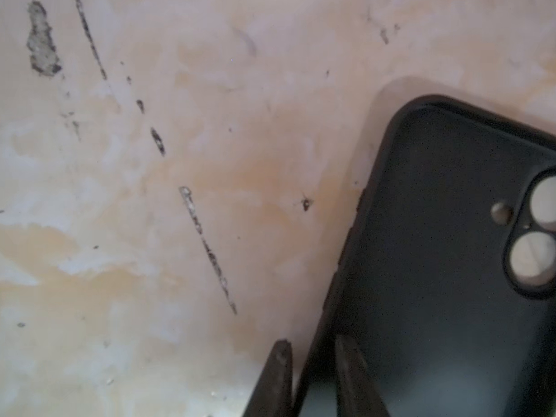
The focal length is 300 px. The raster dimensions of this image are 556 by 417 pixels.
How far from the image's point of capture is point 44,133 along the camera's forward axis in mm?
105

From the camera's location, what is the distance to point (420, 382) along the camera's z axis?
96 millimetres

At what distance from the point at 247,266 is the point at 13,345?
81 millimetres

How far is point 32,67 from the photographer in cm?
10.4

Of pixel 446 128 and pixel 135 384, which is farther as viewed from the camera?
pixel 135 384

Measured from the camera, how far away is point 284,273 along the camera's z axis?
0.329 feet

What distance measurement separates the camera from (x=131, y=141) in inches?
4.02

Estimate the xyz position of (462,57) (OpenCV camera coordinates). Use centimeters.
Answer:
(5.9, -4.5, 8.8)

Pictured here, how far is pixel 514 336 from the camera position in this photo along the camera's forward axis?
9.0cm

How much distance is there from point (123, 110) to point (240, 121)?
37mm

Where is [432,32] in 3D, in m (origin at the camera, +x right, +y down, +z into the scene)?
(0.049, -0.053, 0.088)

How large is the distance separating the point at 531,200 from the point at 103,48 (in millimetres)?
142

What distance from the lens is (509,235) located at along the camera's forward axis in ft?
0.288

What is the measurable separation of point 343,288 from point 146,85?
0.087 m

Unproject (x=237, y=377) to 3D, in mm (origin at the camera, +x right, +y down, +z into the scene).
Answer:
(-12, 52, 105)

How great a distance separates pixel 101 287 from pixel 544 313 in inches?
5.62

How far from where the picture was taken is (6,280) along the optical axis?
11.1 cm

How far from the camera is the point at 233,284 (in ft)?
0.336

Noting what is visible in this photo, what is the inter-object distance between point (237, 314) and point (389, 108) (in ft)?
0.261
